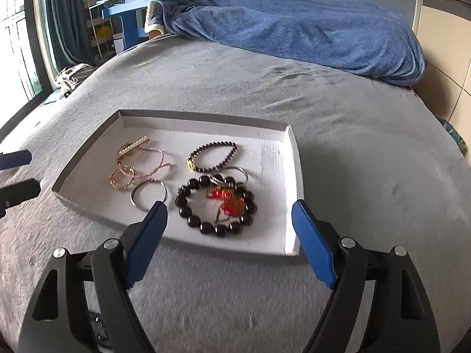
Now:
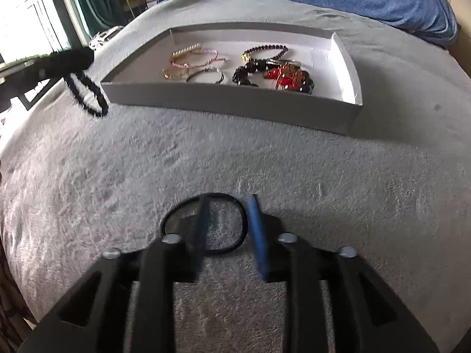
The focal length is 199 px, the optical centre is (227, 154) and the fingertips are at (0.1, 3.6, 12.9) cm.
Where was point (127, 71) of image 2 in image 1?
[75, 170]
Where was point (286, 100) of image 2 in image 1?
[221, 252]
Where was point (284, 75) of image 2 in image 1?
[226, 201]
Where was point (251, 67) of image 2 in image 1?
[194, 184]
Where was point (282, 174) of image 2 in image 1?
[218, 310]
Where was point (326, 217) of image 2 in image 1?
[254, 342]
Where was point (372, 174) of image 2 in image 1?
[303, 303]
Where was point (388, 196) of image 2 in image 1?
[317, 318]
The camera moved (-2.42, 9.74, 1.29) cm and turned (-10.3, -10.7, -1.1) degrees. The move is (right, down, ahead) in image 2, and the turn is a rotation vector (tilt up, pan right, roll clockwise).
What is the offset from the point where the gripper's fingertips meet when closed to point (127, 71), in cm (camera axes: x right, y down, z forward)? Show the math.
Same point in image 1: (75, 170)
Lens distortion: too large to triangulate
Estimated depth ≈ 24.3 cm
Right of the camera ≈ -14.5 cm
Down from the camera ≈ -12.0 cm
Offset = (right, down, depth) − fingertips = (-14.5, -12.0, 24.3) − (0.1, 3.6, 12.9) = (-14.6, -15.6, 11.4) cm
Would the fingertips close on that exact spot? no
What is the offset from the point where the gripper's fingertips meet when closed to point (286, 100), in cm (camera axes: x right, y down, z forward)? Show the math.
Same point in image 1: (221, 252)
Lens distortion: too large to triangulate
Estimated depth ≈ 15.1 cm
Right of the camera ≈ 4.7 cm
Down from the camera ≈ -4.3 cm
Offset = (right, down, depth) − fingertips = (4.7, -4.3, 15.1) − (0.1, 3.6, 12.9) = (4.6, -7.9, 2.2) cm
Would the fingertips close on that exact spot? no
